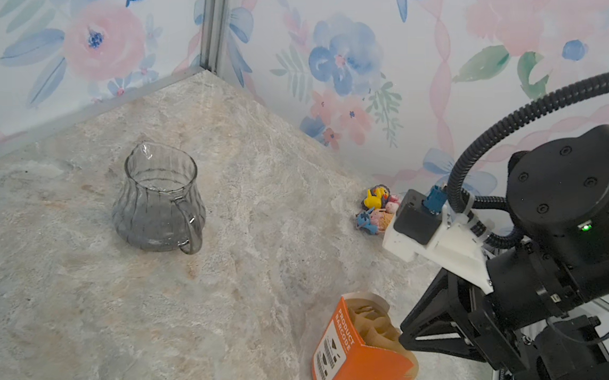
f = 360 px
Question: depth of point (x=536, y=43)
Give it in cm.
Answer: 53.5 centimetres

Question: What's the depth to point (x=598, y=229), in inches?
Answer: 7.7 inches

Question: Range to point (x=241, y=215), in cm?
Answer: 54.7 centimetres

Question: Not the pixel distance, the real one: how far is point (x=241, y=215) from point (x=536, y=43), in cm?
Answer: 51.3 centimetres

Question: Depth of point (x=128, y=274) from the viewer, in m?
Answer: 0.437 metres

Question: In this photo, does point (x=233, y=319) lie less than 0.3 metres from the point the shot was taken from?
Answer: no

